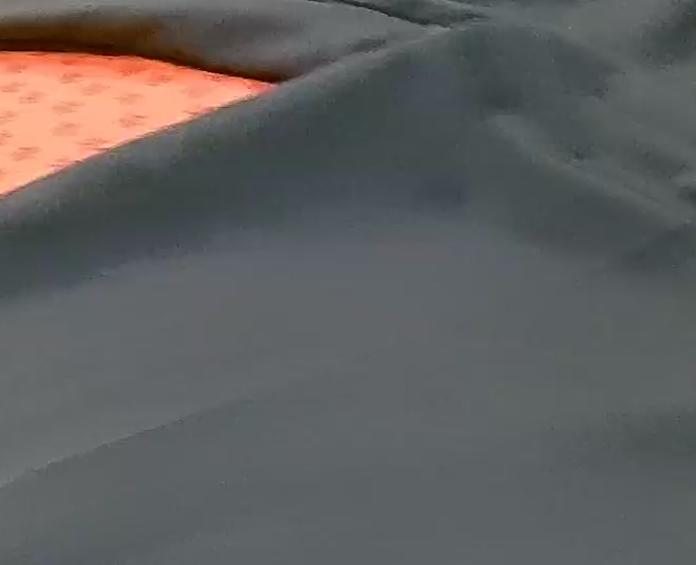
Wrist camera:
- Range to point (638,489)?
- Around 19.7 centimetres
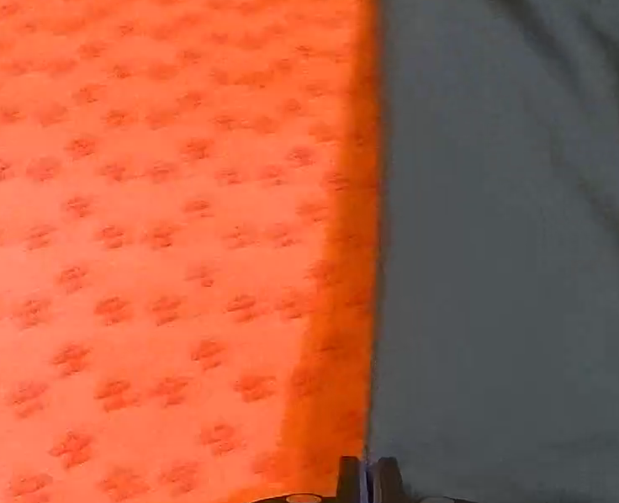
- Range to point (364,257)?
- Around 23.2 centimetres
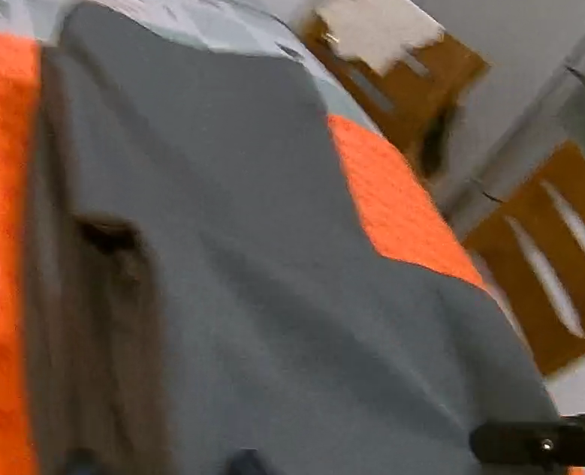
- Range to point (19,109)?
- Around 31.1 centimetres
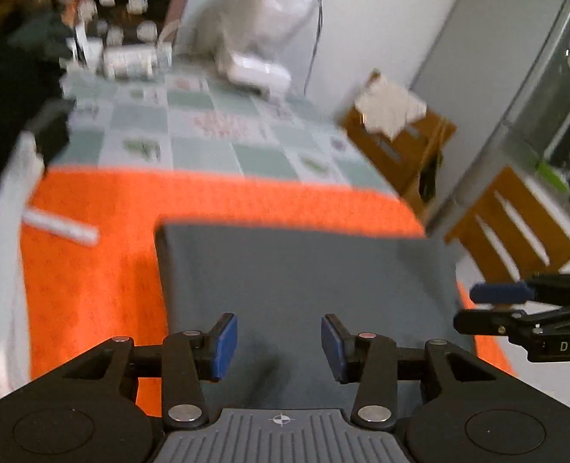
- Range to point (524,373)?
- Around 122.7 centimetres
